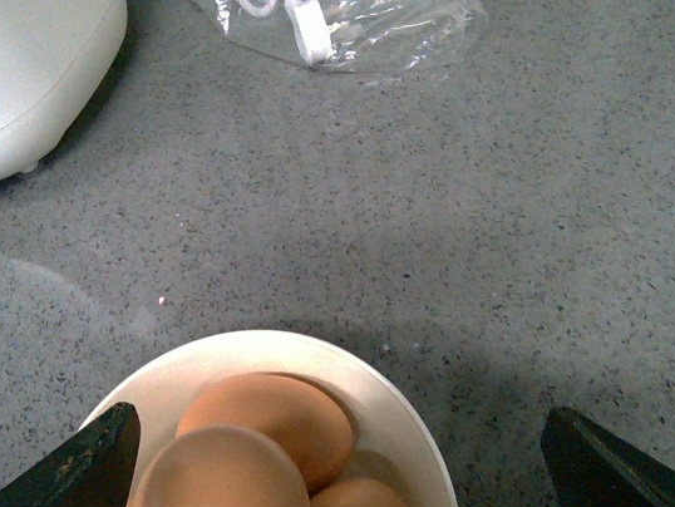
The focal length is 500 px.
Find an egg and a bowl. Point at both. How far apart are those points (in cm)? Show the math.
Egg: pixel (282, 407), depth ≈ 15.4 cm
Bowl: pixel (397, 452), depth ≈ 14.7 cm
Difference in the image plane ≈ 3.6 cm
Depth difference = 15.4 − 14.7 = 0.7 cm
Total distance = √(difference in the image plane² + depth difference²) = √(3.6² + 0.7²) = 3.7 cm
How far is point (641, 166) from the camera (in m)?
0.221
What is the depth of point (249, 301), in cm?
22.5
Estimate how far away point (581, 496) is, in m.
0.088
